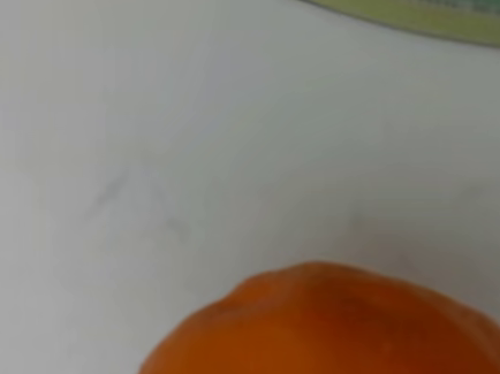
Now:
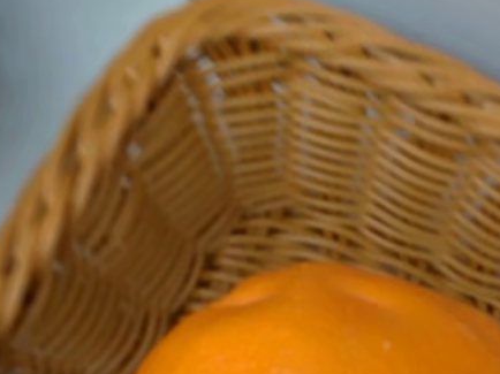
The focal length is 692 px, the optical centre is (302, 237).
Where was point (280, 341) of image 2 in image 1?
moved
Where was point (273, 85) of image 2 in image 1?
out of view
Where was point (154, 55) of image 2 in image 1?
out of view
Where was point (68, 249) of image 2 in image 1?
out of view
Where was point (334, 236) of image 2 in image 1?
out of view
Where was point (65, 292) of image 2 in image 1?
out of view
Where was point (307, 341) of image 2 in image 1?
moved
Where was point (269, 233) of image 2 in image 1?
out of view
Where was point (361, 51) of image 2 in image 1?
out of view
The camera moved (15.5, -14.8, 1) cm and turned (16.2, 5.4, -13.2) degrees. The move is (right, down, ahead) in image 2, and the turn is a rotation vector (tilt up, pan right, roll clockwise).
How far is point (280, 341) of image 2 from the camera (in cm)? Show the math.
Same point in image 1: it moved, so can't triangulate
Estimated depth ≈ 8.4 cm
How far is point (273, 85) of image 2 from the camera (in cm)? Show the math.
Same point in image 1: out of view, so can't triangulate
Estimated depth ≈ 17.0 cm
